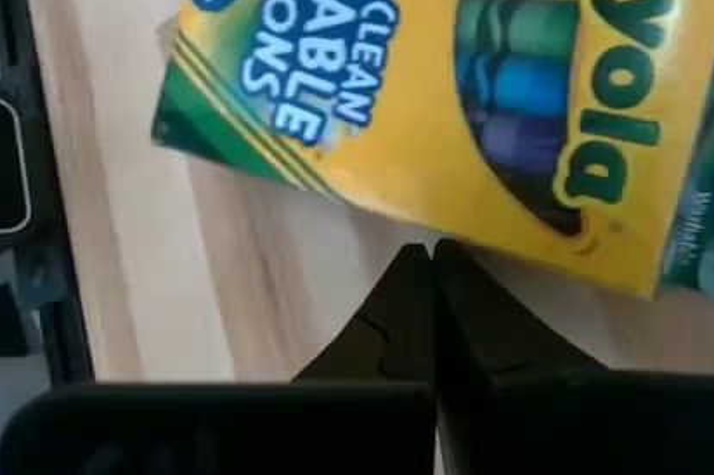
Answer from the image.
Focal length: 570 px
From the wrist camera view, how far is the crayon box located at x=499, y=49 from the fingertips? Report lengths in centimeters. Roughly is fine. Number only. 5
